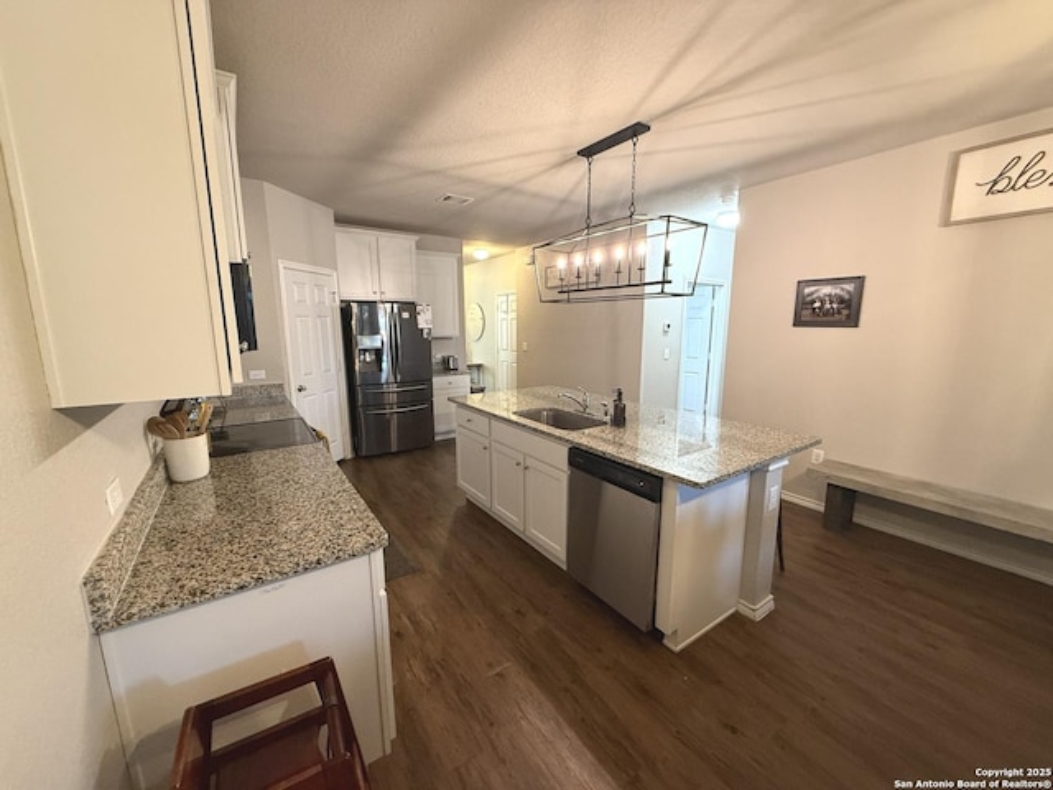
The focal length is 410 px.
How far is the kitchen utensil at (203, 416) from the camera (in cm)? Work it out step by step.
Edge pixels: (207, 402), (201, 434)
Real size ≈ 13.8 cm
Size in pixels = √((207 − 201)² + (434 − 402)²) = 33 px
Depth = focal length × real size / size in pixels = 410 × 13.8 / 33 = 171.5 cm
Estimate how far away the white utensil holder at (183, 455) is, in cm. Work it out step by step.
Edge pixels: (187, 436), (186, 483)
Real size ≈ 18.2 cm
Size in pixels = √((187 − 186)² + (483 − 436)²) = 47 px
Depth = focal length × real size / size in pixels = 410 × 18.2 / 47 = 158.8 cm
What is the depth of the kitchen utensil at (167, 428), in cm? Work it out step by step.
Edge pixels: (145, 427), (184, 430)
Real size ≈ 15.0 cm
Size in pixels = √((184 − 145)² + (430 − 427)²) = 39 px
Depth = focal length × real size / size in pixels = 410 × 15.0 / 39 = 157.7 cm
